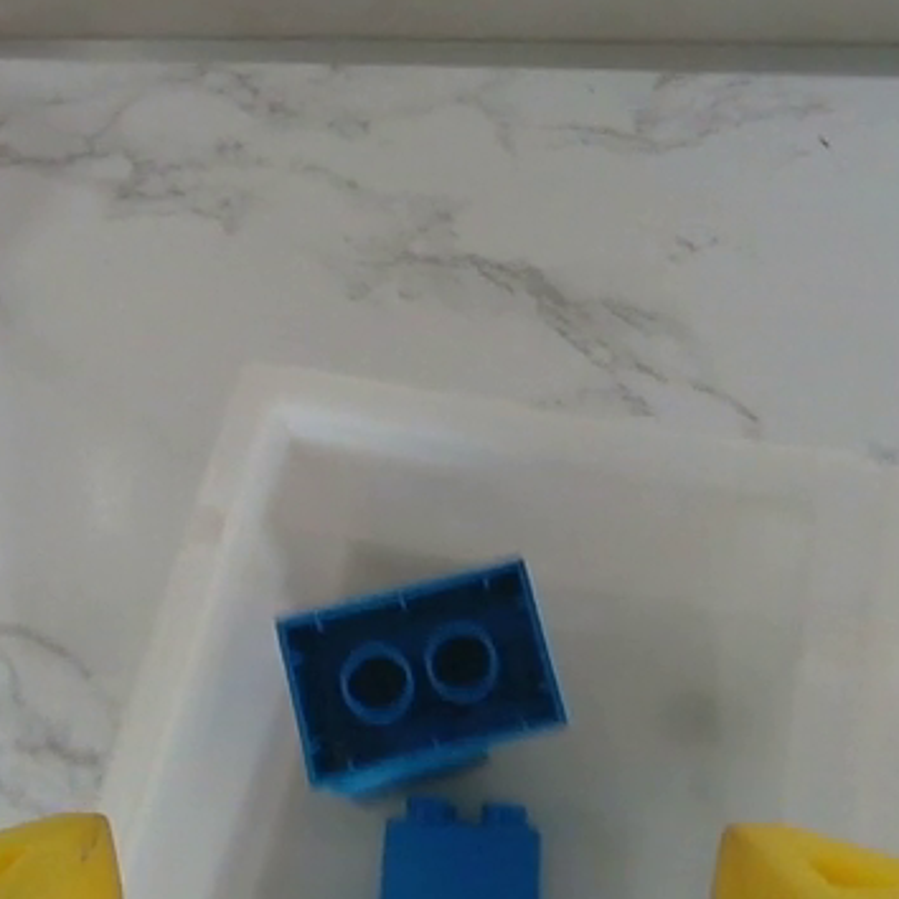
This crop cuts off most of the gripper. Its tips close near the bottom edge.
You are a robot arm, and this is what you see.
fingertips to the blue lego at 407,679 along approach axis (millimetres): 83
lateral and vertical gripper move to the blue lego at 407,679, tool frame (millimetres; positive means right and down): [-2, 37]
